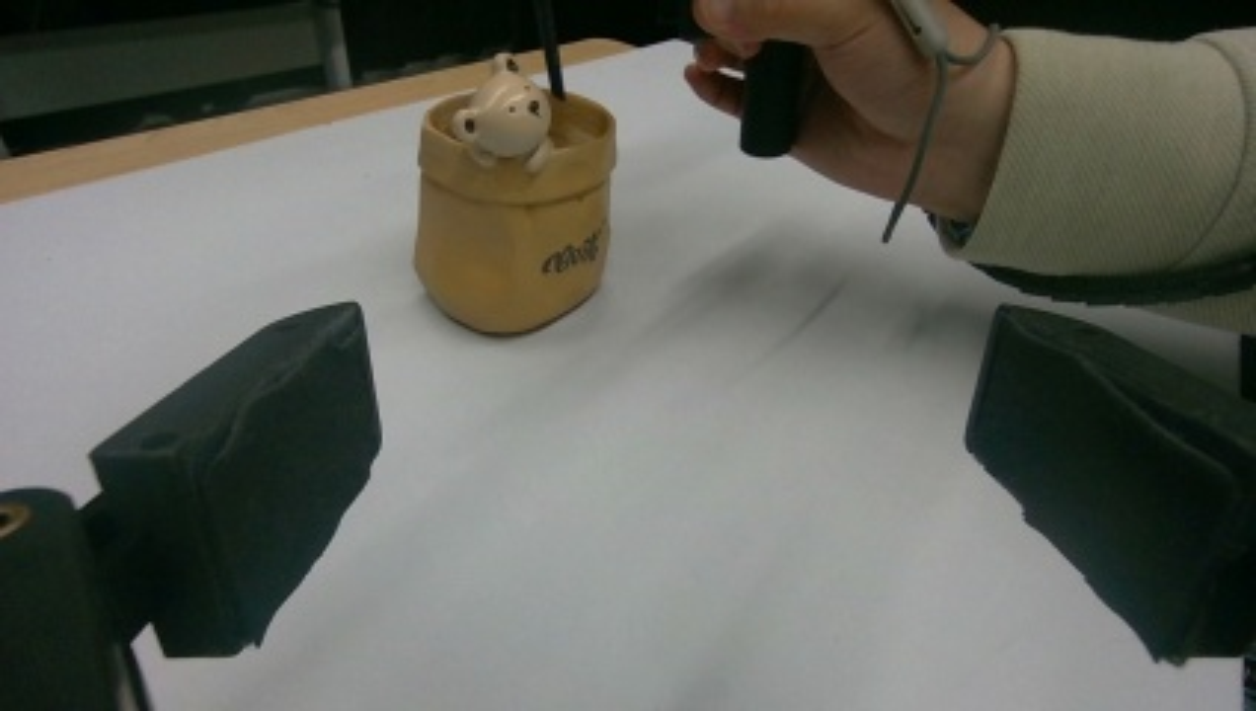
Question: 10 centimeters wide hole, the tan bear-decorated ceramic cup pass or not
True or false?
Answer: true

